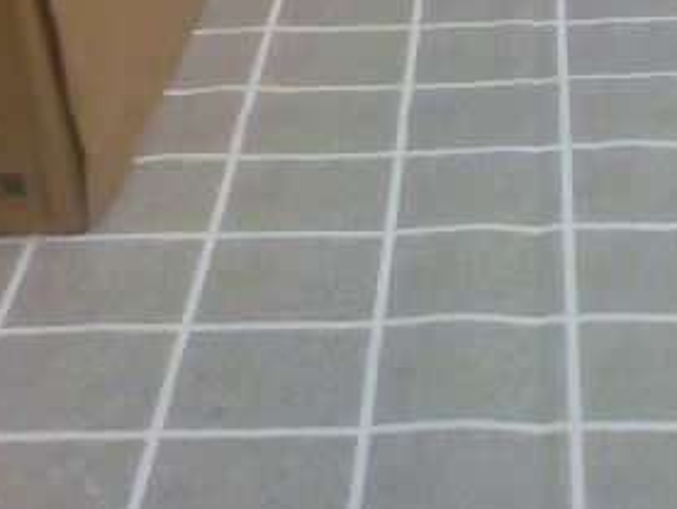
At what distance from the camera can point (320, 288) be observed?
379 millimetres

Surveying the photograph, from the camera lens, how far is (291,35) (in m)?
0.491

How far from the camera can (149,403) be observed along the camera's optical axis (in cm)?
34.9

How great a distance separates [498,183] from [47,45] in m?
0.125

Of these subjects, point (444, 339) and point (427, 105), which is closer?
point (444, 339)

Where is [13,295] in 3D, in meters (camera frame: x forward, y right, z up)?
(0.388, -0.083, -0.011)

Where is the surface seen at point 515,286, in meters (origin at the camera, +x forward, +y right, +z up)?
(0.373, 0.045, -0.008)

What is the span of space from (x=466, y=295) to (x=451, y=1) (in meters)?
0.162

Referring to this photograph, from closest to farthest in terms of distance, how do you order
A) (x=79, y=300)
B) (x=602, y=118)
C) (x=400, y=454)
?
(x=400, y=454)
(x=79, y=300)
(x=602, y=118)

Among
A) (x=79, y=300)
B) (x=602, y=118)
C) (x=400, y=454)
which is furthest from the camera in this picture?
(x=602, y=118)

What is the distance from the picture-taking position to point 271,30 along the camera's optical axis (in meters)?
0.495

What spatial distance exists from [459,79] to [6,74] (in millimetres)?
145

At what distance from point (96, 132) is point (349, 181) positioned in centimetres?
7.0

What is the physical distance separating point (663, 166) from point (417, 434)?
0.127m

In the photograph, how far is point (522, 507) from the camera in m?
0.310

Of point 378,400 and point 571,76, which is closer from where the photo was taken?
point 378,400

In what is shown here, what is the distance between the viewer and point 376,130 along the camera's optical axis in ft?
1.440

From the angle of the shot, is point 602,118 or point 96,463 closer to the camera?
point 96,463

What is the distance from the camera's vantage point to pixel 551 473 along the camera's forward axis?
31.7 centimetres

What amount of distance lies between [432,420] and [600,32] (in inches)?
7.45

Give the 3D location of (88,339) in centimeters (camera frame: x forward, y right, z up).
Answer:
(37.1, -6.2, -2.1)

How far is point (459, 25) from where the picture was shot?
0.488m

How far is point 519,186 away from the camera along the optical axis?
0.409 meters
